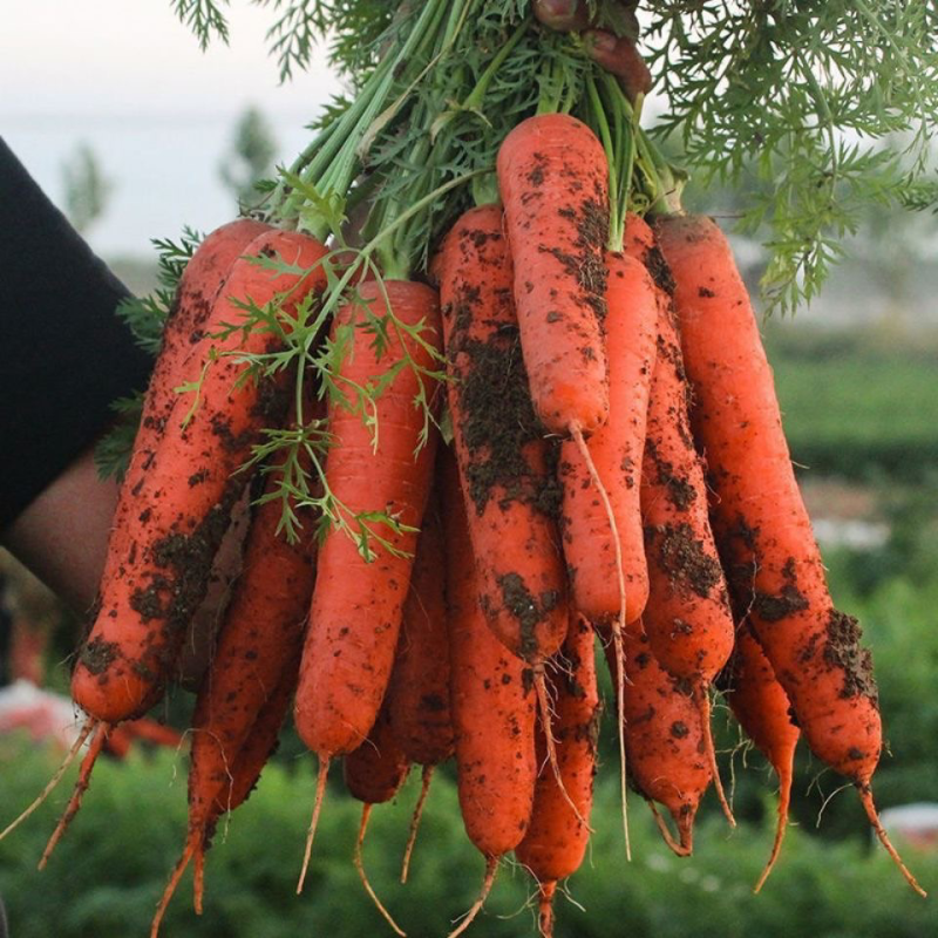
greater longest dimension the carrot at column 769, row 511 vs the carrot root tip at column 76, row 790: the carrot
